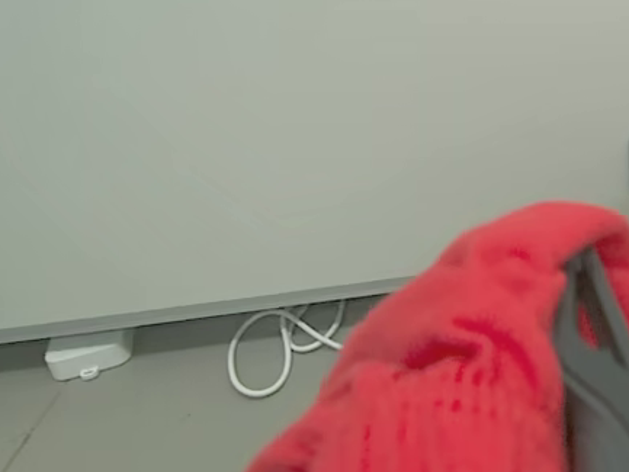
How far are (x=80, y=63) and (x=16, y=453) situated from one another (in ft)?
1.45

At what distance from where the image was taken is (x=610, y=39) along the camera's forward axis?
66.4 cm

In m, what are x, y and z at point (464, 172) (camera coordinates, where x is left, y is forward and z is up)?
(-0.159, 0.776, 0.071)

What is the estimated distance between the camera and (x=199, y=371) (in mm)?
952

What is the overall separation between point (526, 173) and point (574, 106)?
9.4cm

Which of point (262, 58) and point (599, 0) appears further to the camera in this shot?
point (262, 58)

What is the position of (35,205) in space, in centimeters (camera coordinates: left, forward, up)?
(28.7, 89.0, 3.4)

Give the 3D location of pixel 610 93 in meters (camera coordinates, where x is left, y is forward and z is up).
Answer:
(-0.300, 0.695, 0.151)

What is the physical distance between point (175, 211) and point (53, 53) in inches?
7.67

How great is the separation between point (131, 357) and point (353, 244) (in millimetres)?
340

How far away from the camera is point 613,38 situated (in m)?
0.66

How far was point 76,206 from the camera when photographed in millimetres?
882

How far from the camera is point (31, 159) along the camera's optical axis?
857 mm

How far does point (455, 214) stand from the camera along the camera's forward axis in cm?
80.6

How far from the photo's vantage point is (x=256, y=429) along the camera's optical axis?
32.98 inches

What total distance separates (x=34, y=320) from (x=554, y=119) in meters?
0.66

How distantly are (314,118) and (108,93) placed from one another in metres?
0.20

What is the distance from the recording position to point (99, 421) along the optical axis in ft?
3.03

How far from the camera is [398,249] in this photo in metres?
0.84
